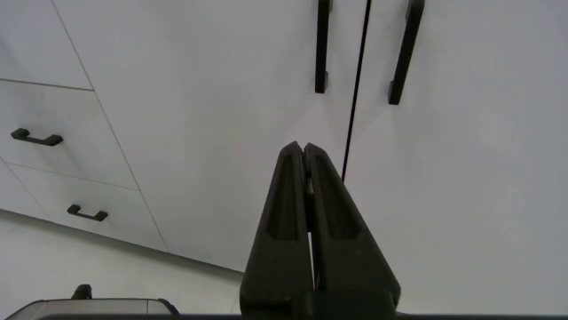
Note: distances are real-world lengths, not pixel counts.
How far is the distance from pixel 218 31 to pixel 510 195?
37.3 cm

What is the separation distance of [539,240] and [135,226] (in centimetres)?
73.5

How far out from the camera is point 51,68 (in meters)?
0.437

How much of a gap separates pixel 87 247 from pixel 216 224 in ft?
1.781

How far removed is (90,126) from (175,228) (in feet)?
0.857

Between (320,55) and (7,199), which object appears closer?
(320,55)

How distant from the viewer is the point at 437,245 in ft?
1.337

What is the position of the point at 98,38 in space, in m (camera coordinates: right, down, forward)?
(-0.242, -0.161, 0.374)

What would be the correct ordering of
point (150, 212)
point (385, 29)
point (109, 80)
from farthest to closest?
point (150, 212), point (109, 80), point (385, 29)

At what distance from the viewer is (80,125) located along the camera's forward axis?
1.649 ft

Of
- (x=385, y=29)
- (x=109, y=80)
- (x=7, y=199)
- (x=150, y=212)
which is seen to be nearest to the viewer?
(x=385, y=29)

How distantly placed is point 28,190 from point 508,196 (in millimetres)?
991

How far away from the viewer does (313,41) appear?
0.290m

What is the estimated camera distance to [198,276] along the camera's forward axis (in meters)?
0.761

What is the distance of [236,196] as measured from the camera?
486mm

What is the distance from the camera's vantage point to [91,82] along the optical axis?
0.429 m

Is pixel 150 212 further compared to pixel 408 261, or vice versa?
pixel 150 212

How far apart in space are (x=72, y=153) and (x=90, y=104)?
0.167m

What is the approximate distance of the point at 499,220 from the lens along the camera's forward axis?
1.147 feet

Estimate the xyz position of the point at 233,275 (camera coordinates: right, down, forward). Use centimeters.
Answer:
(-13.2, 29.8, 76.2)

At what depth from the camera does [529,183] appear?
12.17 inches

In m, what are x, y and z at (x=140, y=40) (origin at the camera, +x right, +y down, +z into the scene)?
(-0.178, -0.151, 0.355)

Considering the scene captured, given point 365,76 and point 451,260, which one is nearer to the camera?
point 365,76
